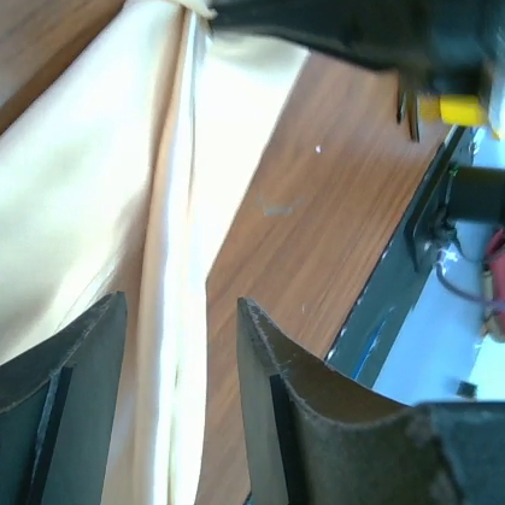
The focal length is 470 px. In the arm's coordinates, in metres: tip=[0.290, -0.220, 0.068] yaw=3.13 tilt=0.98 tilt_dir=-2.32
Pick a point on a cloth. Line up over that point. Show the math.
Cloth: pixel (113, 187)
Going straight down, the gripper lands at: (95, 275)
Offset right in the picture ~ 0.007 m
Offset up in the picture ~ 0.034 m
Picture right, in the arm's axes = (cos(yaw), sin(yaw)) = (cos(3.13), sin(3.13)) = (-1.000, 0.012)
Picture up, in the arm's axes = (-sin(yaw), cos(yaw)) = (-0.012, -1.000)
Move = offset right * picture right + offset up * picture up = 0.007 * (-1.000, 0.012) + 0.034 * (-0.012, -1.000) = (-0.007, -0.034) m
New position = tip + move = (0.290, -0.220) + (-0.007, -0.034) = (0.283, -0.254) m
Distance to move = sqrt((-0.007)**2 + (-0.034)**2) = 0.035 m
Lined up already (within 0.02 m)? 0.035 >= 0.02, so no
